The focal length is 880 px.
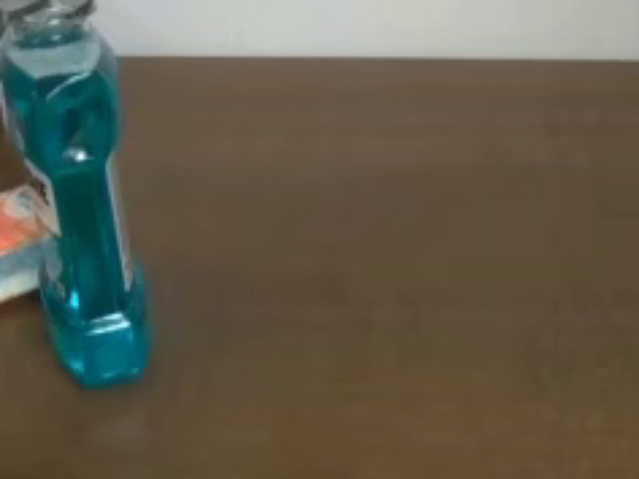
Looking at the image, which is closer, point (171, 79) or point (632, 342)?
point (632, 342)

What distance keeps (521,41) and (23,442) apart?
0.434m

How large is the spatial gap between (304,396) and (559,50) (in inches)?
14.85

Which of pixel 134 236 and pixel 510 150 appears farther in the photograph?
pixel 510 150

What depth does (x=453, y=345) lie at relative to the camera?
0.368 meters

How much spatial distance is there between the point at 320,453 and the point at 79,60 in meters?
0.159

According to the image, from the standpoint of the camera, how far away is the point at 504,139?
51.4cm

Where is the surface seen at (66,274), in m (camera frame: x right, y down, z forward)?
(-0.093, 0.012, 0.329)

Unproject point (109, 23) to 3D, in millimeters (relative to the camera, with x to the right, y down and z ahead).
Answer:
(-150, -156, 623)

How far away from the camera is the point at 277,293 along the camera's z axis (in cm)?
39.8

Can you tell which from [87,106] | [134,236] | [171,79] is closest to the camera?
[87,106]

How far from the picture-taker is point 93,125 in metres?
0.289

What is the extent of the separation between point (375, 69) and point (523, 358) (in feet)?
0.972

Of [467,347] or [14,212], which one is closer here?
[467,347]

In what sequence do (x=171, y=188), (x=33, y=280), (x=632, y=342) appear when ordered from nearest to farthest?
(x=632, y=342)
(x=33, y=280)
(x=171, y=188)

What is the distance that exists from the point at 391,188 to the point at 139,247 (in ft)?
0.446

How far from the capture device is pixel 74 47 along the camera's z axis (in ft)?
0.926

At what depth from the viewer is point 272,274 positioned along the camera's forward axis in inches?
16.12

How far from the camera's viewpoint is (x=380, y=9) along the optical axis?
0.605 m

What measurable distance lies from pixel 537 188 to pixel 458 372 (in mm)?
154

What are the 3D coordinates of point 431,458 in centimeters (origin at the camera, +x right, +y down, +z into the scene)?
(4.0, 7.7, 31.8)

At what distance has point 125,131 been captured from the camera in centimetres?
53.2

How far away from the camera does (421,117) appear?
0.540 m
